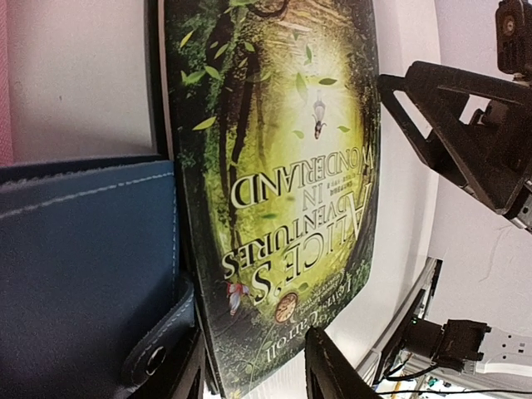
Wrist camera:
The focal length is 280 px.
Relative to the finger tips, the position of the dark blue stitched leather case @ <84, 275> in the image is higher.
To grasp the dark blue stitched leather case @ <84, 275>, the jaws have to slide left.
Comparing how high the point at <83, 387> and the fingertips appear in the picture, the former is lower.
